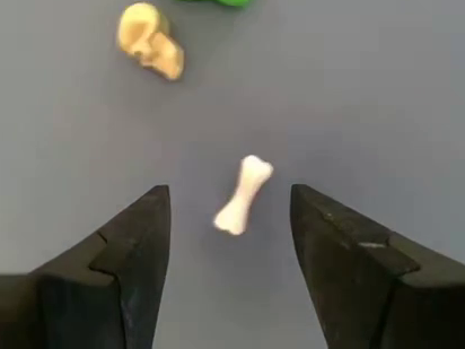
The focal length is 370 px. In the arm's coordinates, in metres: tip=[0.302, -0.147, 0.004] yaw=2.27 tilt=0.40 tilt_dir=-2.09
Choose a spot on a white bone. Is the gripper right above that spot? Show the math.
White bone: pixel (242, 195)
Going straight down, the gripper lands at: (232, 202)
Gap right in the picture ≈ 0.003 m
Gap up in the picture ≈ 0.002 m
Picture right, in the arm's axes = (cos(yaw), sin(yaw)) = (cos(2.27), sin(2.27)) = (-0.644, 0.765)
Picture up, in the arm's axes = (-sin(yaw), cos(yaw)) = (-0.765, -0.644)
Move = gap right × picture right + gap up × picture up = 0.003 × (-0.644, 0.765) + 0.002 × (-0.765, -0.644) = (-0.003, 0.001) m
Goal = tip + move = (0.302, -0.147) + (-0.003, 0.001) = (0.299, -0.146) m
Distance to move = √((-0.003)² + 0.001²) = 0.003 m
Lined up (within 0.02 m)? 0.003 < 0.02, so yes
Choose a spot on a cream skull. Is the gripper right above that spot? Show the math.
Cream skull: pixel (149, 41)
Going straight down, the gripper lands at: (232, 202)
Gap right in the picture ≈ -0.025 m
Gap up in the picture ≈ 0.048 m
Picture right, in the arm's axes = (cos(yaw), sin(yaw)) = (cos(2.27), sin(2.27)) = (-0.644, 0.765)
Picture up, in the arm's axes = (-sin(yaw), cos(yaw)) = (-0.765, -0.644)
Move = gap right × picture right + gap up × picture up = -0.025 × (-0.644, 0.765) + 0.048 × (-0.765, -0.644) = (-0.021, -0.050) m
Goal = tip + move = (0.302, -0.147) + (-0.021, -0.050) = (0.281, -0.197) m
Distance to move = √((-0.021)² + (-0.050)²) = 0.054 m
Lined up (within 0.02 m)? 0.054 ≥ 0.02, so no
